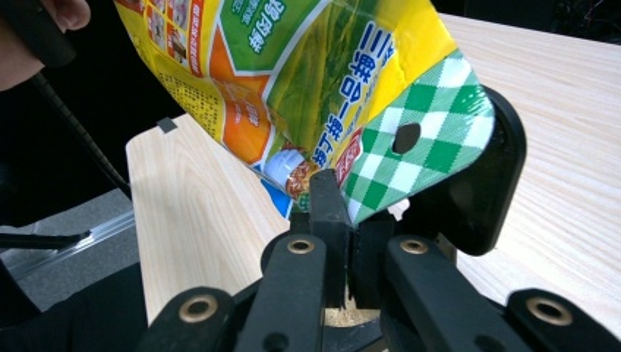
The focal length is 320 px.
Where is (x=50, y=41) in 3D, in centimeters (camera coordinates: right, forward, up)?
(-17.4, 21.2, 9.1)

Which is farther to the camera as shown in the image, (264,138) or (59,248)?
(59,248)

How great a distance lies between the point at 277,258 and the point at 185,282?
233mm

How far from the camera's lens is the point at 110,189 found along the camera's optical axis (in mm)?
1307

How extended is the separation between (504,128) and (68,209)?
1590 millimetres

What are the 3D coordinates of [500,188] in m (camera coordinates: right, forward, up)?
(0.057, 0.094, -0.003)

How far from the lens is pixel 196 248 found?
0.291m

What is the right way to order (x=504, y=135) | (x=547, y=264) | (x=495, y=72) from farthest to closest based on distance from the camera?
(x=495, y=72) → (x=547, y=264) → (x=504, y=135)

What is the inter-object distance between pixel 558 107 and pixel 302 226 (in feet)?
1.190

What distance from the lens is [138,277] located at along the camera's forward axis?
384 mm

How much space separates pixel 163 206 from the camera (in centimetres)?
34.6

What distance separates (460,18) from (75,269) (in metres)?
1.410

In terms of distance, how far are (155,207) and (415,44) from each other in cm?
33.8

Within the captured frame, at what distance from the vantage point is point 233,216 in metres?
0.312

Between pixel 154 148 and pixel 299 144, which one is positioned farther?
pixel 154 148

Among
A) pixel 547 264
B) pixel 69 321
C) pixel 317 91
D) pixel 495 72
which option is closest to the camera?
pixel 317 91

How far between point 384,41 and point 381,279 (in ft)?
0.210

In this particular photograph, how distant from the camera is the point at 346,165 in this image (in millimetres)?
103

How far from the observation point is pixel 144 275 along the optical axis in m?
0.281

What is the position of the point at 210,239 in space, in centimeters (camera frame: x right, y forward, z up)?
(-9.2, 29.6, -5.9)

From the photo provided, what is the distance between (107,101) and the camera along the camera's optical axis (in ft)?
3.636

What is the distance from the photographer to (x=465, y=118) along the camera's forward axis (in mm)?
70

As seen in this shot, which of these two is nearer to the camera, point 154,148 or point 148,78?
point 154,148
